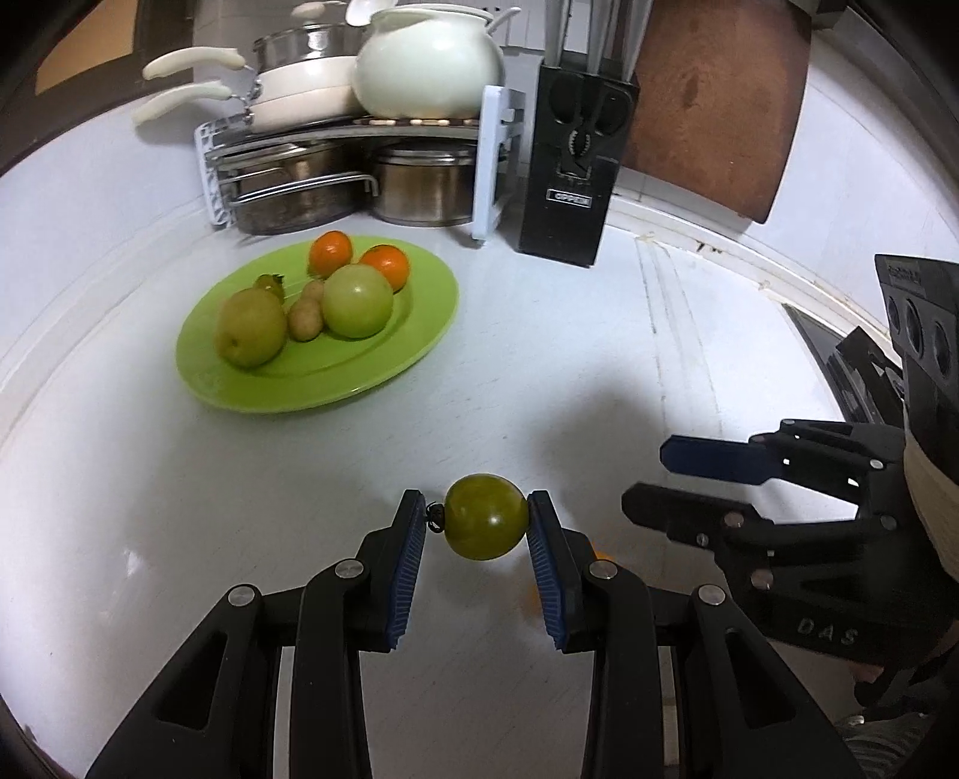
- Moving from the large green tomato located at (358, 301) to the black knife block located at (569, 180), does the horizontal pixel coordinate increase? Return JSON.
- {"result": "yes"}
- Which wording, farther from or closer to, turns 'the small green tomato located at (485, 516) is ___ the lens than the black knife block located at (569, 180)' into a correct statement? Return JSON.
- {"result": "closer to"}
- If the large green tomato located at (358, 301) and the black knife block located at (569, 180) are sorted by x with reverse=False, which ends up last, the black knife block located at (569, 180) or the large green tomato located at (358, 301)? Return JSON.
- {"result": "the black knife block"}
